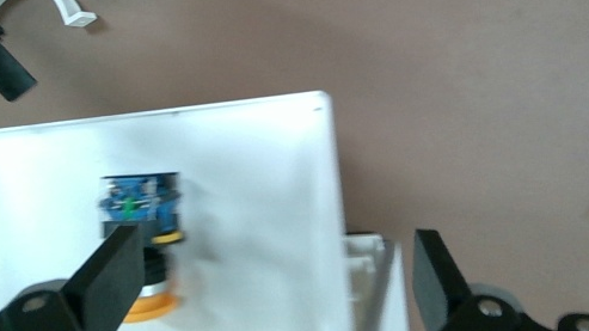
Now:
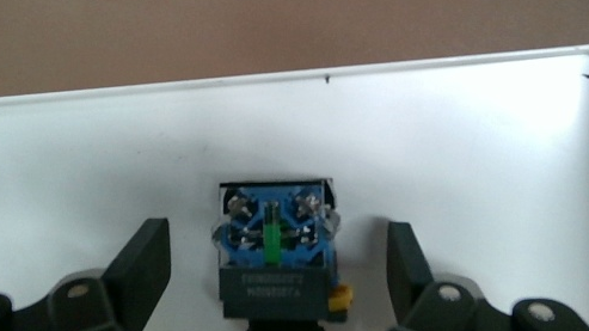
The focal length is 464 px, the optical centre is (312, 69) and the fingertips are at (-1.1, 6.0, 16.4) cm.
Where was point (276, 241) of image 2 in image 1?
[129, 207]
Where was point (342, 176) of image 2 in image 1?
[186, 170]
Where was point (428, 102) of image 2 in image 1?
[231, 130]
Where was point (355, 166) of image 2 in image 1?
[192, 164]
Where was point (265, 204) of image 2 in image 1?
[126, 187]
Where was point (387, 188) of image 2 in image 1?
[208, 176]
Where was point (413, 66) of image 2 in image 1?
[221, 105]
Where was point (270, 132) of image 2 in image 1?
[148, 148]
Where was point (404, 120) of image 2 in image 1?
[219, 140]
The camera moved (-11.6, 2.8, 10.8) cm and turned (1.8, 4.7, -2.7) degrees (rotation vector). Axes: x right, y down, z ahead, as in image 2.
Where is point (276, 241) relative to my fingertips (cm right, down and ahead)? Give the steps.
Same point in image 1: (129, 207)
Lens distortion: small
Corrected for the turn = (129, 207) rotated by (-1.8, -4.7, 2.7) degrees = (74, 218)
Disparity in x = 74 - 276 = -202 px
Pixels from centre = 74 - 312 = -238 px
Depth = (focal length × move right - pixels from centre × move ahead) / disparity = (464 × (-11.6) - (-238) × 10.8) / (-202) = (-5382.4 - (-2570.4)) / (-202) = -2812 / (-202) = 13.9 cm
Right of the camera = (x - centre x) × depth / focal length = (276 - 312) × 13.9 / 464 = -1.1 cm
Down from the camera = (y - centre y) × depth / focal length = (241 - 69) × 13.9 / 464 = 5.2 cm
Offset = (right, down, depth) - fingertips = (-1.1, 5.2, 13.9) - (-1.1, 6.0, 16.4) = (0.0, -0.8, -2.5) cm
Between the fingers? maybe
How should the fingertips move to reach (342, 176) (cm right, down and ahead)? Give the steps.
Same point in image 1: (186, 170)
Lens distortion: small
Corrected for the turn = (186, 170) rotated by (-1.8, -4.7, 2.7) degrees = (138, 181)
Disparity in x = 138 - 342 = -204 px
Pixels from centre = 138 - 312 = -174 px
Depth = (focal length × move right - pixels from centre × move ahead) / disparity = (464 × (-11.6) - (-174) × 10.8) / (-204) = (-5382.4 - (-1879.2)) / (-204) = -3503.2 / (-204) = 17.2 cm
Right of the camera = (x - centre x) × depth / focal length = (342 - 312) × 17.2 / 464 = 1.1 cm
Down from the camera = (y - centre y) × depth / focal length = (176 - 69) × 17.2 / 464 = 4.0 cm
Offset = (right, down, depth) - fingertips = (1.1, 4.0, 17.2) - (-1.1, 6.0, 16.4) = (2.2, -2.0, 0.8) cm
Between the fingers? no
